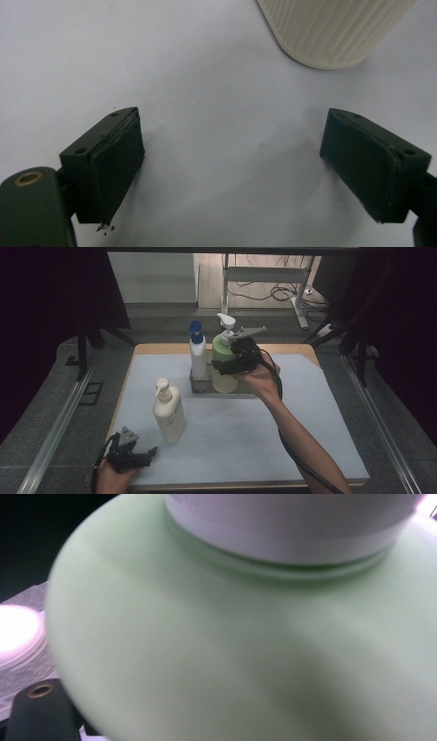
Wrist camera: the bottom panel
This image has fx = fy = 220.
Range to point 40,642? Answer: 167 millimetres
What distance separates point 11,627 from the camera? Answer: 163 millimetres
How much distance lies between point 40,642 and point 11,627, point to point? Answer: 21 millimetres
